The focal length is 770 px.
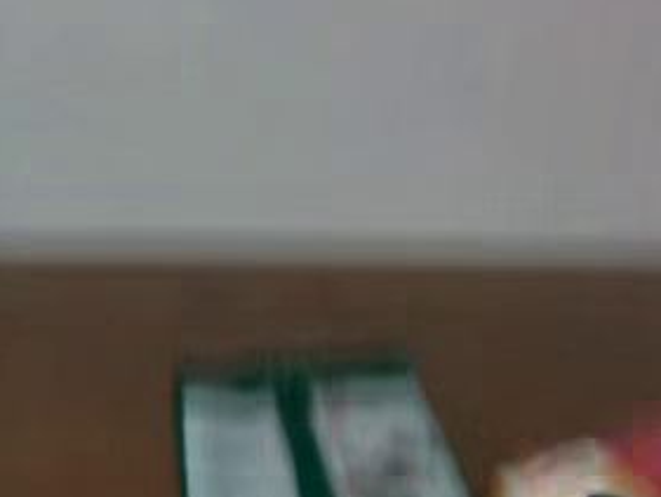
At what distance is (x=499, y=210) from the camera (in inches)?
25.88

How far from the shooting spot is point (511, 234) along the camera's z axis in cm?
66.8

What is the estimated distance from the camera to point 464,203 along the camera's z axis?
2.133ft

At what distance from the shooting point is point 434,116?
2.026ft

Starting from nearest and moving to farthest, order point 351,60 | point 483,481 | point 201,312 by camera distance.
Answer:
1. point 483,481
2. point 201,312
3. point 351,60

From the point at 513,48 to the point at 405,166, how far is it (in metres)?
0.113

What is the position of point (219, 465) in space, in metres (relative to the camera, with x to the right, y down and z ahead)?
(-0.056, 0.109, 0.378)

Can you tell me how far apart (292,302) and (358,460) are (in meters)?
0.205

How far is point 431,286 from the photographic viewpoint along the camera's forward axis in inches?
24.66

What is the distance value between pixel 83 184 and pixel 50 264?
0.073 meters

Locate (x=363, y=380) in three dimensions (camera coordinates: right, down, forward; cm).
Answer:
(1.8, 7.8, 46.0)

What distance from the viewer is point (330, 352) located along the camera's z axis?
1.694 feet

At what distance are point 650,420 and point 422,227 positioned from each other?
0.232 m

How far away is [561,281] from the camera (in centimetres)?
65.8

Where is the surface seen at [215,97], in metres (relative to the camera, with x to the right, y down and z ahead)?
(-0.088, -0.114, 0.581)

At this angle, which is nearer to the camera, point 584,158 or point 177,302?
point 177,302

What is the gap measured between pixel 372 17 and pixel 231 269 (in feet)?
0.712

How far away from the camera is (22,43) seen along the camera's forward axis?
21.24 inches

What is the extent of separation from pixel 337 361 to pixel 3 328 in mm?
231

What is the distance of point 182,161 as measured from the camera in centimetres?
59.5

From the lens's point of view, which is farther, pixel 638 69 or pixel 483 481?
pixel 638 69

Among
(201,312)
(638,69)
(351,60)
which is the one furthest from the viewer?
(638,69)
